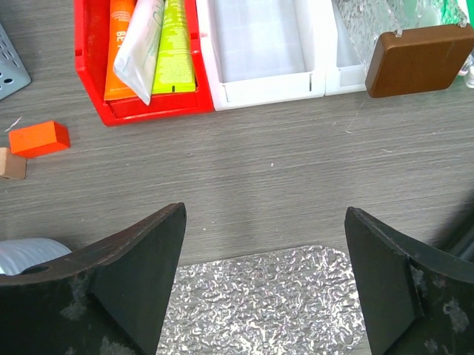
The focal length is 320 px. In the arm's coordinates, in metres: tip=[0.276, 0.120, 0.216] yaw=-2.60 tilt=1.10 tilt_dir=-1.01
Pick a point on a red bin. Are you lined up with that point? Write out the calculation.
Red bin: at (90, 67)
Spot straight below the gripper: (274, 233)
Gap right in the image ≈ -0.178 m
Gap up in the image ≈ 0.157 m
Image right, in the arm's axes = (cos(yaw), sin(yaw)) = (cos(-2.60), sin(-2.60)) = (-0.857, -0.516)
Image up, in the arm's axes = (-sin(yaw), cos(yaw)) = (0.516, -0.857)
Move = gap right × image right + gap up × image up = -0.178 × (-0.857, -0.516) + 0.157 × (0.516, -0.857) = (0.234, -0.043) m
New position = tip + move = (0.276, 0.120) + (0.234, -0.043) = (0.510, 0.077) m
Distance to move = √(0.234² + (-0.043)²) = 0.238 m
Lined up (within 0.02 m)? 0.238 ≥ 0.02, so no
